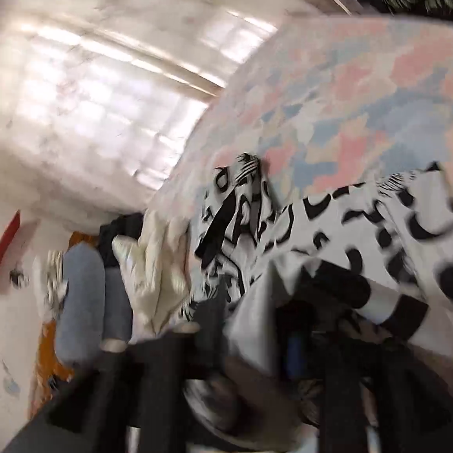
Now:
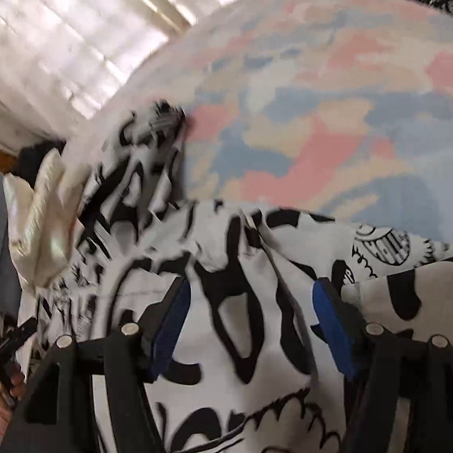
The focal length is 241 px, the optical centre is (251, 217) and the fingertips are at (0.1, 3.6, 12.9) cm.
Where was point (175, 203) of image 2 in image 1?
[277, 211]
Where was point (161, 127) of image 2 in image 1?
[250, 169]
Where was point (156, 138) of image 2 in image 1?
[250, 177]
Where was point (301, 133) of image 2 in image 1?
[336, 147]
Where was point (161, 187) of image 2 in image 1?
[265, 203]
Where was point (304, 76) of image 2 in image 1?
[326, 110]
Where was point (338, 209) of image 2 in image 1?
[367, 177]
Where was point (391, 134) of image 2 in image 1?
[382, 126]
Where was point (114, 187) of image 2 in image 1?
[231, 215]
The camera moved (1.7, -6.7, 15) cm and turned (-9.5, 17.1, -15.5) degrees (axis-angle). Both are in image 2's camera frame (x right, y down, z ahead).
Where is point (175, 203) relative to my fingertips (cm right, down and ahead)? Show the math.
In image 1: (277, 211)
Lens distortion: too large to triangulate
Depth ≈ 25.9 cm
Right of the camera ≈ -8.5 cm
Down from the camera ≈ -1.6 cm
From the fingertips = (right, down, depth) − fingertips = (-8.5, -1.6, 25.9) − (0.1, 3.6, 12.9) = (-8.6, -5.2, 13.0) cm
Between the fingers? no
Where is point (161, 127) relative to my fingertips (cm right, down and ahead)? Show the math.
In image 1: (250, 169)
Lens distortion: too large to triangulate
Depth ≈ 29.4 cm
Right of the camera ≈ -12.1 cm
Down from the camera ≈ -12.3 cm
From the fingertips = (right, down, depth) − fingertips = (-12.1, -12.3, 29.4) − (0.1, 3.6, 12.9) = (-12.2, -15.9, 16.5) cm
Between the fingers? no
